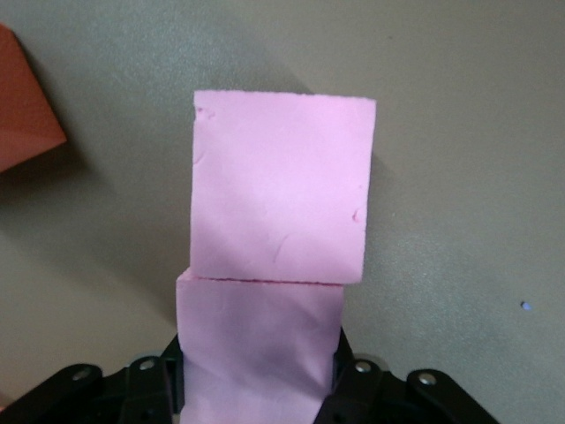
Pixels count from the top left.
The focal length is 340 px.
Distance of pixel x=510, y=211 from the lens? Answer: 6.9 in from the camera.
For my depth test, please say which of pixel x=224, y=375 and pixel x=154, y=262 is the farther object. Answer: I think pixel x=154, y=262.
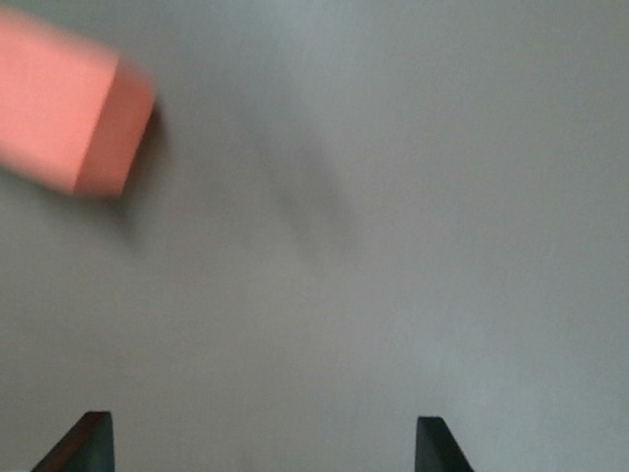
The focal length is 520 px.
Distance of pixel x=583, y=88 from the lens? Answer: 10.9 in from the camera.
